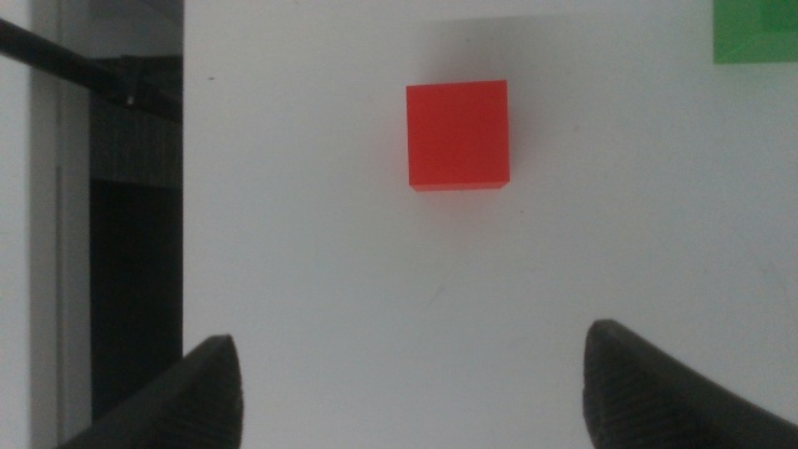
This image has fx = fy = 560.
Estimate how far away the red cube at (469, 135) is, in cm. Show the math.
True size ≈ 4.9 cm
Edge pixels: (406, 137), (509, 134)
Size in the image = √((509 − 406)² + (137 − 134)²) = 103 px
Distance from the camera = focal length × true size ÷ size in the image = 560 × 4.9 ÷ 103 = 26.6 cm
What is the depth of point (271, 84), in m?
0.341
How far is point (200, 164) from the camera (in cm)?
34.5
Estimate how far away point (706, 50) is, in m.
0.314
